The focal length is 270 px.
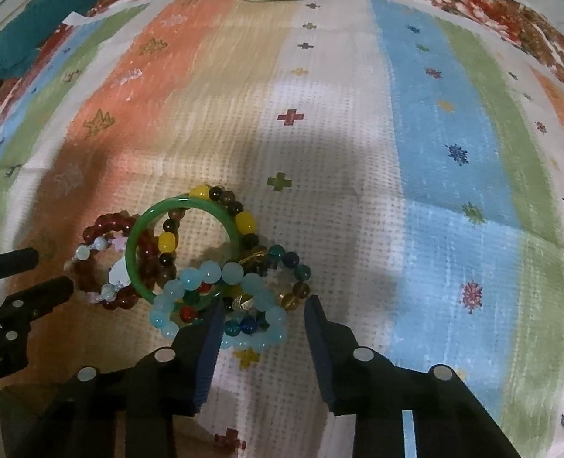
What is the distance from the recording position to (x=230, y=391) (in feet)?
0.43

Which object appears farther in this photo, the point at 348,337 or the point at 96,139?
the point at 96,139

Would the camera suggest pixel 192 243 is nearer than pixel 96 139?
Yes

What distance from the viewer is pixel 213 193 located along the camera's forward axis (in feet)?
0.56

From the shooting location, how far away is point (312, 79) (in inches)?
8.35

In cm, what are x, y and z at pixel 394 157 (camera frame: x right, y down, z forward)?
(8.3, -5.3, 18.1)

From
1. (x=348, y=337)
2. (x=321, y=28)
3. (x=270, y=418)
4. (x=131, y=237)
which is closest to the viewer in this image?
(x=348, y=337)

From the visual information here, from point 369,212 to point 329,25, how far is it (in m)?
0.25

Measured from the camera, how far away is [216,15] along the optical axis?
10.58 inches

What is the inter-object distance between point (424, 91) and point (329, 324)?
0.782 feet

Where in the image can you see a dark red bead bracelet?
(106, 223)

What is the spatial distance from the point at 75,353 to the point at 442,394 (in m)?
0.21

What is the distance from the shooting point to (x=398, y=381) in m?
0.06

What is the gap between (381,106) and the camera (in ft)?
0.66

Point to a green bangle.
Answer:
(138, 239)

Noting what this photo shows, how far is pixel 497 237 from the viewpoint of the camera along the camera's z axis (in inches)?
6.15

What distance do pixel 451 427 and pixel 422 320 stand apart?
4.08 inches

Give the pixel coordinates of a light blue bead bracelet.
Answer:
(217, 271)

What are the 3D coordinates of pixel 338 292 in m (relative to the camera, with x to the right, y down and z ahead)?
(0.033, 0.036, 0.149)

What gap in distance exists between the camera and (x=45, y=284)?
0.11 metres
